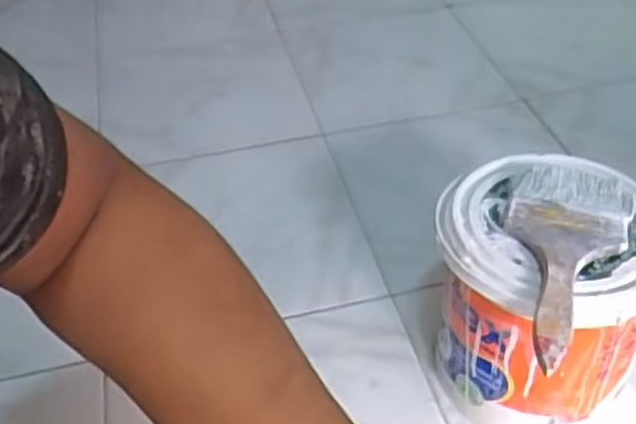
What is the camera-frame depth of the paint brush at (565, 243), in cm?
55.8
